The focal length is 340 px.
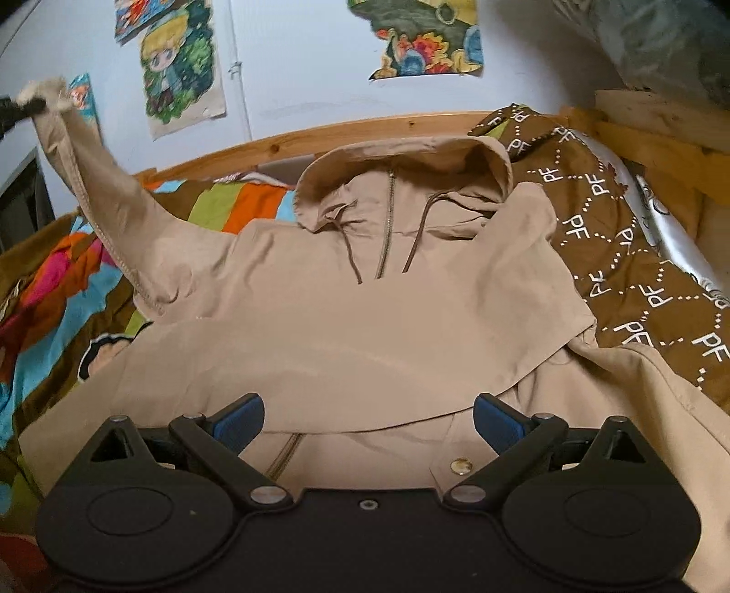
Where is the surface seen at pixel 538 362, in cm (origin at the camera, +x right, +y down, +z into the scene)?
(12.3, 3.4, 22.3)

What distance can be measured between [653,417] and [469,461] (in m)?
0.125

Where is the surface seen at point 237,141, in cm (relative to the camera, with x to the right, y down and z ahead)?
(-31.4, -41.7, 70.4)

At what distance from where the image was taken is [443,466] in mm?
214

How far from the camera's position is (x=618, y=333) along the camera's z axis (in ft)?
0.706

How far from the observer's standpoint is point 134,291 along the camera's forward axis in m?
0.468

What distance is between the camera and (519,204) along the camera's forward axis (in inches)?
13.38

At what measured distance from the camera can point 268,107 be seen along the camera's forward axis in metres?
0.651

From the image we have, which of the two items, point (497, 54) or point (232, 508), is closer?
point (232, 508)

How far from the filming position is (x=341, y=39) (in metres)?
0.544

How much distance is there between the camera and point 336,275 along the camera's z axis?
1.451 ft

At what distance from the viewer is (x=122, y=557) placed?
3.1 centimetres

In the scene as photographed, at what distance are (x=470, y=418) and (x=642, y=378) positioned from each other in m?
0.130

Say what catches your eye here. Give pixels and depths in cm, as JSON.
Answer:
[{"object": "coat", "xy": [365, 329], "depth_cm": 35.9}, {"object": "hood", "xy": [402, 169], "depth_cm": 44.0}, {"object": "wooden bed rail", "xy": [274, 146], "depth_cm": 63.9}, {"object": "wall", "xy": [297, 69], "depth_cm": 59.3}, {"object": "striped blanket", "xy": [237, 205], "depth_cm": 59.9}]

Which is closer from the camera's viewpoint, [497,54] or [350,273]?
[350,273]

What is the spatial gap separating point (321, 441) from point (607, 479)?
227 mm

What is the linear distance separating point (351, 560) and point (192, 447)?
4.9 centimetres

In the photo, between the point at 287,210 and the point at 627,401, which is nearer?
the point at 627,401
